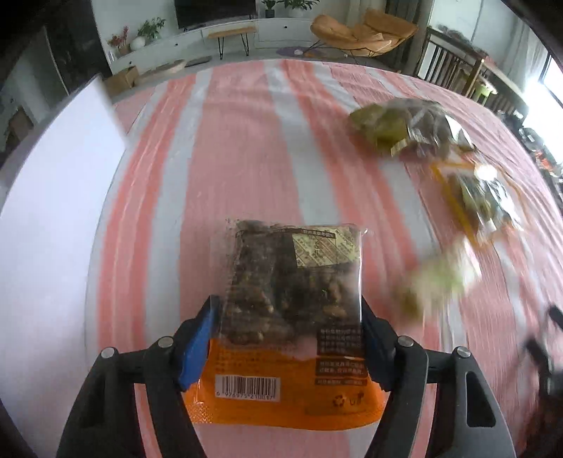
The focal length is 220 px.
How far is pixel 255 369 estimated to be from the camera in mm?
78

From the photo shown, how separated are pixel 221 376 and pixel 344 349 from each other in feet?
0.174

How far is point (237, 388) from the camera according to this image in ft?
0.243

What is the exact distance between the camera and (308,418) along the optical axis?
6.7 centimetres

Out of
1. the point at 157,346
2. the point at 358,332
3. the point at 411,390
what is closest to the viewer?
the point at 411,390

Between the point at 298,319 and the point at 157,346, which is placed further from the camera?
the point at 298,319

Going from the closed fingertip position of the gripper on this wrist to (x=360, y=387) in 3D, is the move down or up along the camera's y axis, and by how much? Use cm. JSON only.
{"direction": "down", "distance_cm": 2.6}

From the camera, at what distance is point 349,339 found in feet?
0.274

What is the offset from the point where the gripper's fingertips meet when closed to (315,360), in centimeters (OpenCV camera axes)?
(1.3, 1.4, -5.1)

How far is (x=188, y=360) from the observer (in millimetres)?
61

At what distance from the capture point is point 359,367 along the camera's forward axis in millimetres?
77

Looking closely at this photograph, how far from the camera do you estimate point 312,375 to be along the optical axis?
76 mm

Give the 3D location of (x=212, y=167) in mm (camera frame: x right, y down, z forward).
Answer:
(-72, -74, 202)

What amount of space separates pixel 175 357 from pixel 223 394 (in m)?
0.030

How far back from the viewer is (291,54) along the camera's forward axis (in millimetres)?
1552

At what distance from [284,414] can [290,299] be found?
0.052m

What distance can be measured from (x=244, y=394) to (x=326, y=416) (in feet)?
0.117

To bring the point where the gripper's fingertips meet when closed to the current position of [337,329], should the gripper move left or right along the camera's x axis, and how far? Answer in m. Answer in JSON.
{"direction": "right", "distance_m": 0.023}

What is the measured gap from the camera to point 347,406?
68mm

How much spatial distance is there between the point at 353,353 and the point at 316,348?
0.053ft

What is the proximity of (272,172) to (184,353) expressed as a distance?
6.84 inches

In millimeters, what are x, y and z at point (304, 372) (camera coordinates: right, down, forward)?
(9, 53, 77)

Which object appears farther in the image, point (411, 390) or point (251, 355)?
point (251, 355)

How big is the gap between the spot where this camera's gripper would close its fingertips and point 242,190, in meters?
0.107

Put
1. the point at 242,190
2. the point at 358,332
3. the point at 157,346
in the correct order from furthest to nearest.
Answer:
the point at 242,190 → the point at 358,332 → the point at 157,346

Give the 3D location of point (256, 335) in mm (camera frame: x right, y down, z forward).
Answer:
(-11, 39, 86)
